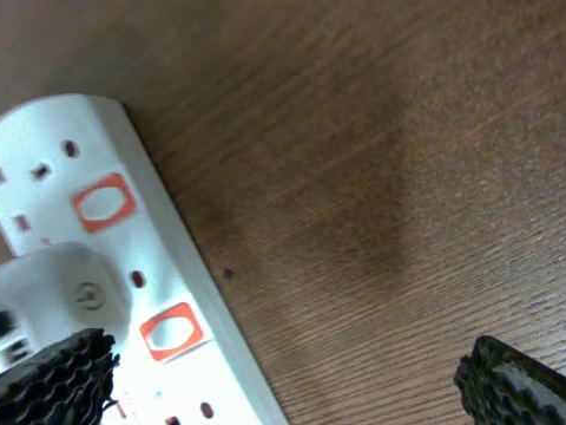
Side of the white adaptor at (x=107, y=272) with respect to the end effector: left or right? Left
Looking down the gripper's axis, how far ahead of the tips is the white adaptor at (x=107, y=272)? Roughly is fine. Around 2in
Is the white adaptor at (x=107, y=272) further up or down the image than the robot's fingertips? Up
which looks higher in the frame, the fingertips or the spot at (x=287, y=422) The fingertips
